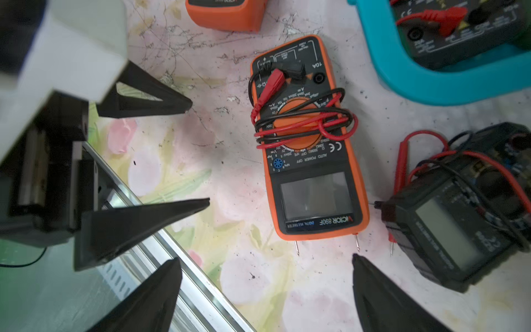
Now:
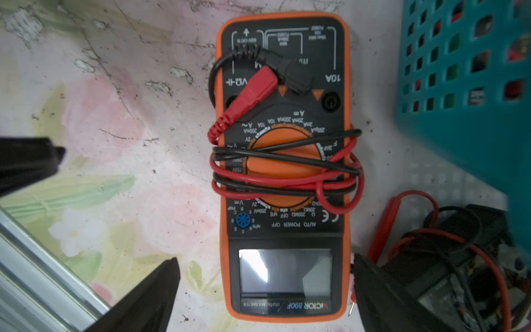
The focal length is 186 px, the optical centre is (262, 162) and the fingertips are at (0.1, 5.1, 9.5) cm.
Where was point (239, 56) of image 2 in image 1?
[262, 70]
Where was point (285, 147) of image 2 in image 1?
[295, 109]
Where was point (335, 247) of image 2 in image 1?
[346, 169]
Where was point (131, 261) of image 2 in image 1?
[212, 231]
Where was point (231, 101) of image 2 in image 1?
[261, 93]
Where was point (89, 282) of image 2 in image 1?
[187, 251]
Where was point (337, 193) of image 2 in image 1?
[335, 127]
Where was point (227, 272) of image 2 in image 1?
[273, 203]
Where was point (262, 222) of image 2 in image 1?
[290, 161]
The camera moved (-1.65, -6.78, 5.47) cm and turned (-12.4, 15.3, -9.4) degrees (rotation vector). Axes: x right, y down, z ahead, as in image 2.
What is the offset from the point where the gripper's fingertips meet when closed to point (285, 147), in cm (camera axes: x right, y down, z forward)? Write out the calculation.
Same point in image 1: (295, 109)
Lens distortion: small
Without the rotation = (295, 109) rotated by (12.4, -15.3, 9.4) degrees = (258, 66)
Shift in y = 66 - 147 = -81 px
Pixels from centre = 66 - 162 = -96 px
Depth = (focal length * move down - pixels from centre * move ahead) / shift = (186 * (-6.78) - (-96) * 5.47) / (-81) = (-1261.08 - (-525.12)) / (-81) = -735.96 / (-81) = 9.1 cm
Right of the camera = (x - centre x) * depth / focal length = (285 - 262) * 9.1 / 186 = 1.1 cm
Down from the camera = (y - centre y) * depth / focal length = (147 - 162) * 9.1 / 186 = -0.7 cm
From the fingertips = (right, down, depth) - fingertips = (1.1, -0.7, 9.1) - (0.1, 5.1, 9.5) = (1.0, -5.8, -0.4) cm
Between the fingers? no
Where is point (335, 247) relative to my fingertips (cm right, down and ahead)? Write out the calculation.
Same point in image 1: (346, 169)
Lens distortion: small
Without the rotation = (346, 169) rotated by (12.4, -15.3, 9.4) degrees = (293, 138)
Shift in y = 138 - 247 = -109 px
Pixels from centre = 138 - 162 = -24 px
Depth = (focal length * move down - pixels from centre * move ahead) / shift = (186 * (-6.78) - (-24) * 5.47) / (-109) = (-1261.08 - (-131.28)) / (-109) = -1129.8 / (-109) = 10.4 cm
Right of the camera: about 4.1 cm
Down from the camera: about 4.4 cm
From the fingertips = (right, down, depth) - fingertips = (4.1, 4.4, 10.4) - (0.1, 5.1, 9.5) = (4.0, -0.7, 0.9) cm
Between the fingers? maybe
